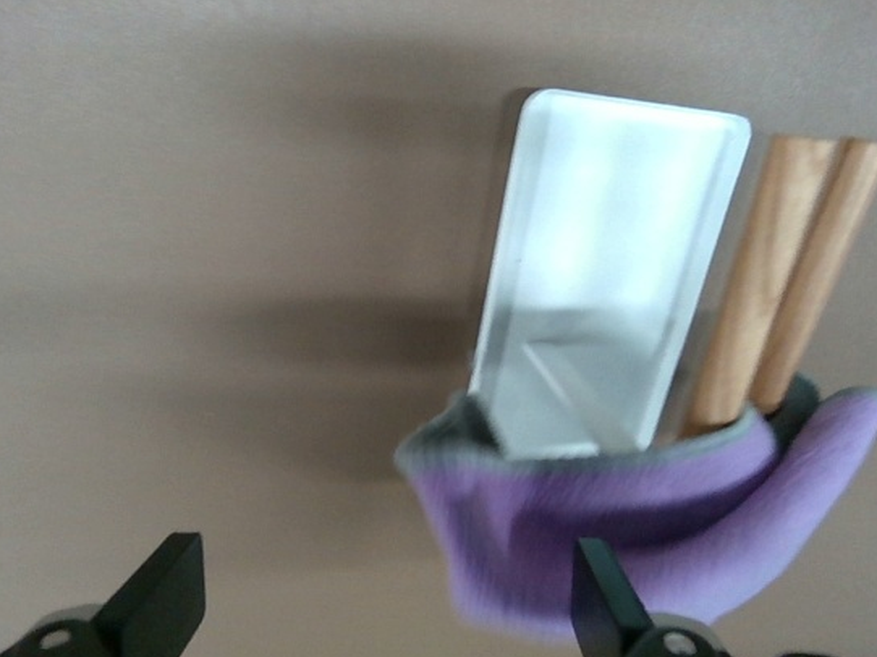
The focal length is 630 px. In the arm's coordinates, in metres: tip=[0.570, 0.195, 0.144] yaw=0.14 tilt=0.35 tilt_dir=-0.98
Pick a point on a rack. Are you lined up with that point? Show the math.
Rack: at (602, 280)
Spot straight below the gripper: (358, 346)
Error right in the picture ≈ 0.119 m
Error up in the picture ≈ 0.026 m
Picture right, in the arm's axes = (cos(yaw), sin(yaw)) = (cos(0.14), sin(0.14)) = (0.990, 0.140)
Picture up, in the arm's axes = (-sin(yaw), cos(yaw)) = (-0.140, 0.990)
Move = error right × picture right + error up × picture up = 0.119 × (0.990, 0.140) + 0.026 × (-0.140, 0.990) = (0.114, 0.042) m
New position = tip + move = (0.570, 0.195) + (0.114, 0.042) = (0.684, 0.237) m
Distance to move = √(0.114² + 0.042²) = 0.121 m
Lined up (within 0.02 m)? 0.121 ≥ 0.02, so no
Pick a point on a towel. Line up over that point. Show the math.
Towel: at (669, 525)
Spot straight below the gripper: (358, 346)
Error right in the picture ≈ 0.084 m
Error up in the picture ≈ -0.005 m
Picture right, in the arm's axes = (cos(yaw), sin(yaw)) = (cos(0.14), sin(0.14)) = (0.990, 0.140)
Picture up, in the arm's axes = (-sin(yaw), cos(yaw)) = (-0.140, 0.990)
Move = error right × picture right + error up × picture up = 0.084 × (0.990, 0.140) + (-0.005) × (-0.140, 0.990) = (0.084, 0.007) m
New position = tip + move = (0.570, 0.195) + (0.084, 0.007) = (0.654, 0.202) m
Distance to move = √(0.084² + 0.007²) = 0.084 m
Lined up already (within 0.02 m)? 0.084 ≥ 0.02, so no
